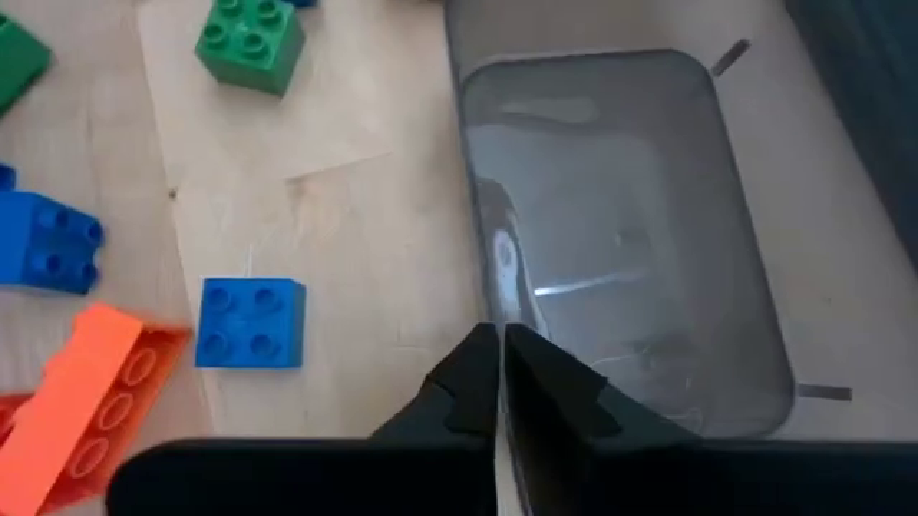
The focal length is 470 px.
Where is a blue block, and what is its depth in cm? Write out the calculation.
Position in the image: (253, 323)
Endpoints: (251, 278), (251, 369)
Span in pixels = 369 - 278 = 91 px
True span: about 3.2 cm
Depth = focal length * true span / span in pixels = 470 * 3.2 / 91 = 16.5 cm
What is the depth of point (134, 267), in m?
0.182
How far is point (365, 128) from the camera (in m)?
0.201
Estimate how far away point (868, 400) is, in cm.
18.2
